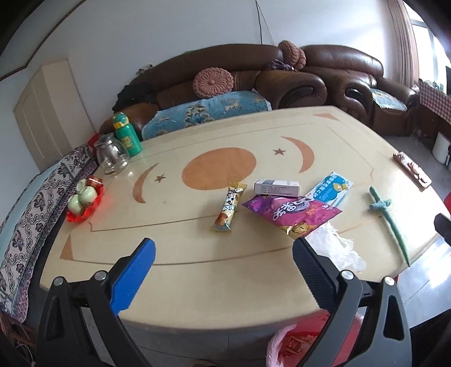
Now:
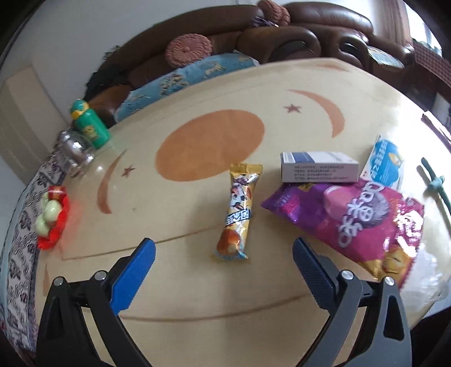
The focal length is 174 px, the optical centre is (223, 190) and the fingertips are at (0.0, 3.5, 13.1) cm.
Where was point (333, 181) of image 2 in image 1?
[282, 195]
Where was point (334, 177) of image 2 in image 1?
[283, 193]
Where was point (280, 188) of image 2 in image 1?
[254, 197]
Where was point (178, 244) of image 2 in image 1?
[191, 222]
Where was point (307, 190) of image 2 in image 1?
[266, 198]
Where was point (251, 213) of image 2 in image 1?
[236, 207]
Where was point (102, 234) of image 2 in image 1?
[135, 215]
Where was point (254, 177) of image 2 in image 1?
[240, 190]
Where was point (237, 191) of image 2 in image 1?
[230, 195]
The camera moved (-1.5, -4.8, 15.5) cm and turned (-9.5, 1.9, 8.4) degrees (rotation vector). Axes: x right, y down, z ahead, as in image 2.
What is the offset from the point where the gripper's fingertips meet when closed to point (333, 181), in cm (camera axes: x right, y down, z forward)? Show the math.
Same point in image 1: (282, 195)
Lens distortion: too large to triangulate
Depth by eye ~ 14.8 cm
Right of the camera ~ 11.0 cm
Down from the camera ~ -1.0 cm
From the fingertips = (right, down, depth) - fingertips = (11.0, -1.0, 14.8) - (0.0, 3.5, 13.1) = (11.0, -4.5, 1.7) cm
Between the fingers? no
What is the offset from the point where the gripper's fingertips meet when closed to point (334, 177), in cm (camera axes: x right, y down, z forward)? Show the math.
Same point in image 1: (283, 193)
Lens distortion: too large to triangulate
Depth by eye ~ 14.6 cm
Right of the camera ~ 11.0 cm
Down from the camera ~ -1.3 cm
From the fingertips = (right, down, depth) - fingertips = (11.0, -1.3, 14.6) - (0.0, 3.5, 13.1) = (11.0, -4.8, 1.5) cm
Between the fingers? no
